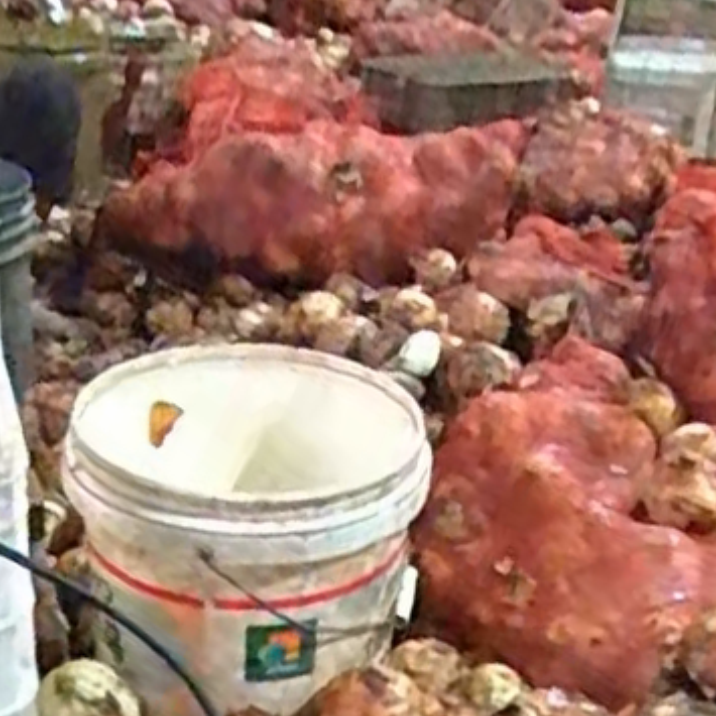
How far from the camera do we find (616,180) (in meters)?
2.533

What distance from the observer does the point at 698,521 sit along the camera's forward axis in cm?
119.3

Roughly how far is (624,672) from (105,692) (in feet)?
1.528

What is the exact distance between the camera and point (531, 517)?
1243 millimetres

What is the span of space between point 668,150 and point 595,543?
1609 millimetres

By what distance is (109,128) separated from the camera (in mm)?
2803

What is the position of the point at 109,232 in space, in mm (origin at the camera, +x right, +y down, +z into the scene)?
(-427, -214, 2096)

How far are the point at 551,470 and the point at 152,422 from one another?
1.373ft

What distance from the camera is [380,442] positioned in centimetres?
111.1

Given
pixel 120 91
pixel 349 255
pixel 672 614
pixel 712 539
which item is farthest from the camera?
pixel 120 91

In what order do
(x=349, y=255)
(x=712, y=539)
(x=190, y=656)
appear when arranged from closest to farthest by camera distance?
(x=190, y=656)
(x=712, y=539)
(x=349, y=255)

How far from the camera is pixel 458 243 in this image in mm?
1945

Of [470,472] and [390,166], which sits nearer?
[470,472]

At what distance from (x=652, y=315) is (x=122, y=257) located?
967 millimetres

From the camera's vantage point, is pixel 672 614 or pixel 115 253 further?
pixel 115 253

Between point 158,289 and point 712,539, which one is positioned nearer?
point 712,539

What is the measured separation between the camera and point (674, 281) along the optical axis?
4.843 feet

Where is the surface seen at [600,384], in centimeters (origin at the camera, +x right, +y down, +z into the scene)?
(28.2, 3.1, 139.5)

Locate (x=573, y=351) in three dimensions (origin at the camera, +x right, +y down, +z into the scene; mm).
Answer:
(260, -7, 1446)

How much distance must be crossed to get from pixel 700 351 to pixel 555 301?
0.220m

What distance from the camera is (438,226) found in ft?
6.464

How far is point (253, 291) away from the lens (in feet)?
6.341

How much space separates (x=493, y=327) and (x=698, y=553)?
1.556ft
